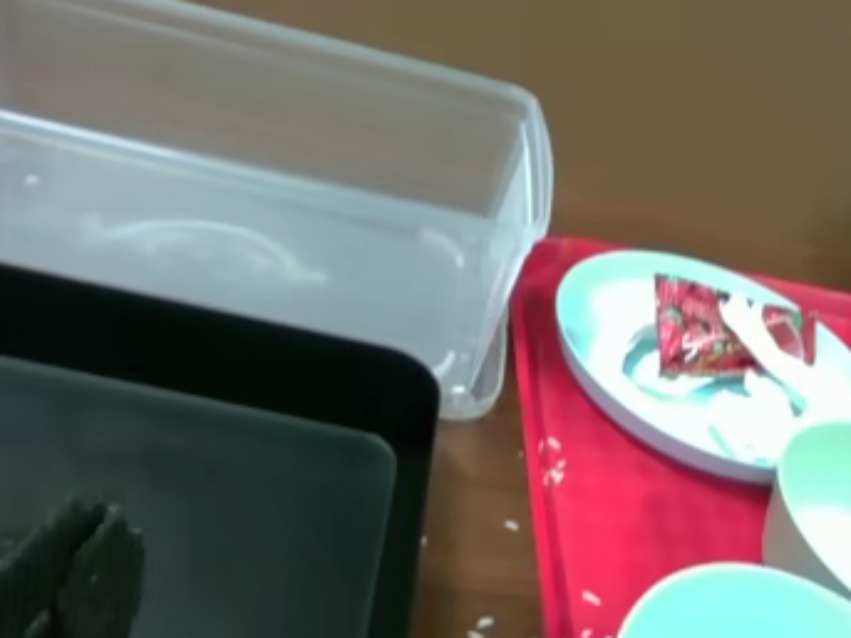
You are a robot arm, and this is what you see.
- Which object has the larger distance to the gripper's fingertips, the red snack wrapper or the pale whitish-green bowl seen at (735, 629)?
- The red snack wrapper.
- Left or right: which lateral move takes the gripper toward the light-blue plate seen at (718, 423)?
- Right.
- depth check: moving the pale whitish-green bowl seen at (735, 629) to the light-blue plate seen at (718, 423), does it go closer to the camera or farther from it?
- Farther.
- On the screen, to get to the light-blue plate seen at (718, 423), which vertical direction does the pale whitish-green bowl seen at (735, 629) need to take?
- Up.
